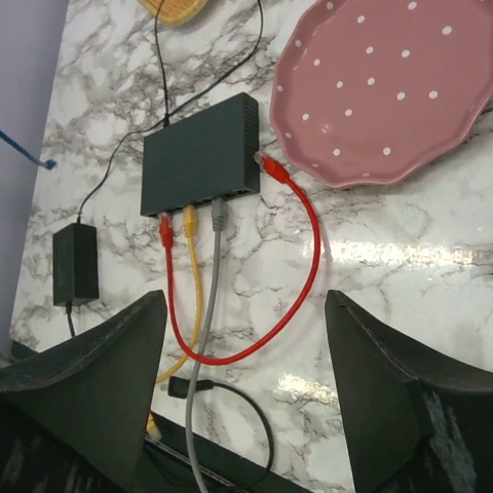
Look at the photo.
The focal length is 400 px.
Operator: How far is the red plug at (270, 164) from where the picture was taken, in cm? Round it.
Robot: 38
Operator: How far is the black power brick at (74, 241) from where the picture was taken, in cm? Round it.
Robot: 54
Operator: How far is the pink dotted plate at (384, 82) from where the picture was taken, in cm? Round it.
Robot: 32
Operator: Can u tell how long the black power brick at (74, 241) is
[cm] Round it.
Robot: 11
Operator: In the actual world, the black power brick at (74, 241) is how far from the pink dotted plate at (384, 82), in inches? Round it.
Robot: 17
